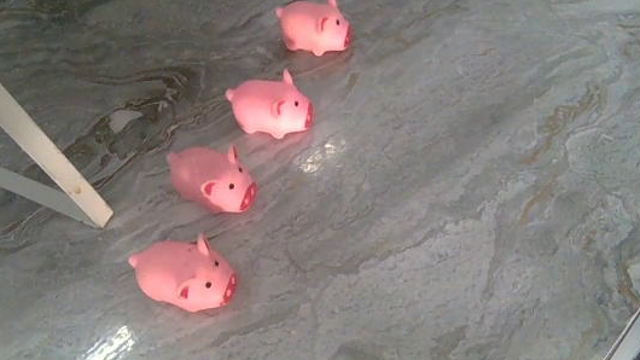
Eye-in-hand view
(1) Would pulling the pig at (186, 276) to the left bring it closer to the centre of the photo?
Solution: no
(2) If the pig at (186, 276) tows the pink-top toy at (315, 28) behind it, which way is the pair heading in the image, right or left?
Solution: left
